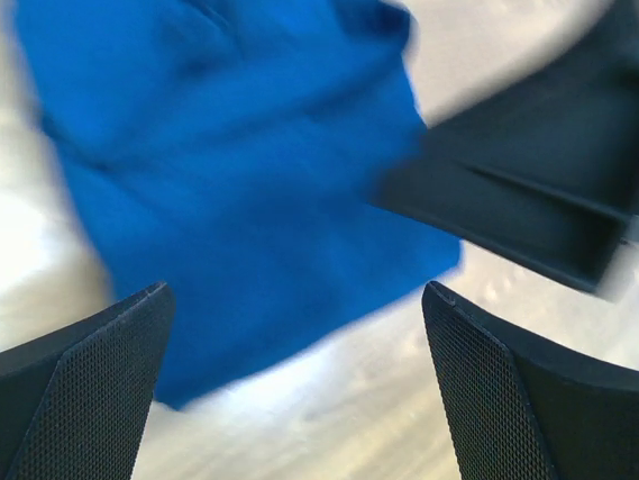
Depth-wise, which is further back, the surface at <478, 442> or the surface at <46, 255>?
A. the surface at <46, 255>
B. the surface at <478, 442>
A.
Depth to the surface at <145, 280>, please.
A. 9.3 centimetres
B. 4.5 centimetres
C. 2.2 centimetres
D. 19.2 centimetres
D.
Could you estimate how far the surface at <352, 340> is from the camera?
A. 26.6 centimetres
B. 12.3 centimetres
A.
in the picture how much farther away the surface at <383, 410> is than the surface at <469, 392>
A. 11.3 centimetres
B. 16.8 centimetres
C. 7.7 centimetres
B.
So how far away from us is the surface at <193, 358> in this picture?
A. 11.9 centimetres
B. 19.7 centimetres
B.
